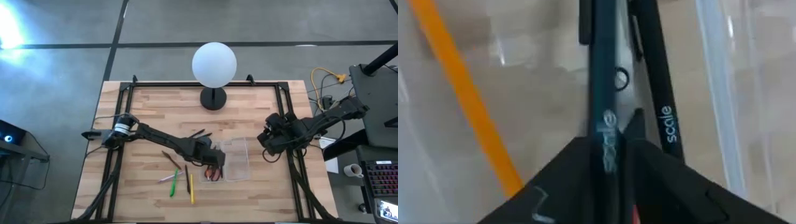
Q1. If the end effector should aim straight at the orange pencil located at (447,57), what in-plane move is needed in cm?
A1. Left by 6.3 cm, up by 2.1 cm.

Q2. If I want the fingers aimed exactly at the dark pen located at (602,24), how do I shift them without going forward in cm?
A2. Left by 0.1 cm, up by 3.4 cm.

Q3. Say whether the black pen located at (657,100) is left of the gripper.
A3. No.

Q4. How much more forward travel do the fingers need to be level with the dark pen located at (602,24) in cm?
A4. Around 4.2 cm.

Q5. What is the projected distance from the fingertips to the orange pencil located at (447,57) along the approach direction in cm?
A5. Around 3.8 cm.

